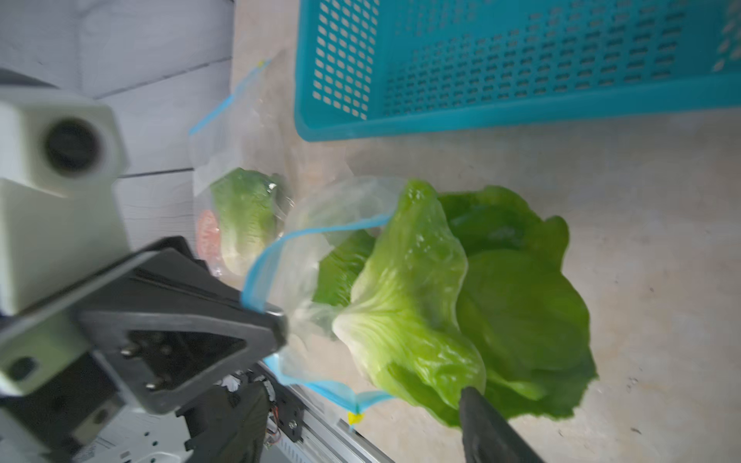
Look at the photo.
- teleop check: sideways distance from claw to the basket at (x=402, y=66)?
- Right: 1.6 inches
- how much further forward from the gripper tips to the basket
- 12.1 inches
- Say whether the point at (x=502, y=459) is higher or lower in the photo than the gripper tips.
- Lower
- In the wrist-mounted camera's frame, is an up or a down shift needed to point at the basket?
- Up
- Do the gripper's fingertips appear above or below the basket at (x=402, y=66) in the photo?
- Below
